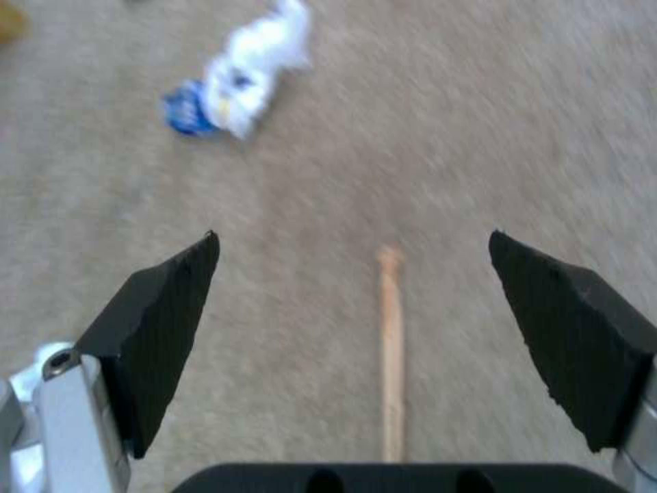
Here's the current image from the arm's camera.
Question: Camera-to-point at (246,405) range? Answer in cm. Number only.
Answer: 32.8

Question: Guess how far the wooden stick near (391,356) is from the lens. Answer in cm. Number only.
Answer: 29.1

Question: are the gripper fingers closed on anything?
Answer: No, the fingers are open with nothing held between them.

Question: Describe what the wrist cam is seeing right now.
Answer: Two black gripper fingers are open over a beige, carpet-like surface. A thin light-brown stick lies between them, and a crumpled white and blue item is farther away toward the upper left. A bit of something yellowish shows at the top left corner.

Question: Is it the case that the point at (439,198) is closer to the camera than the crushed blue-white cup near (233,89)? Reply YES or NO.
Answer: YES

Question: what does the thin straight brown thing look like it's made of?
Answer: Wood, by the look of it

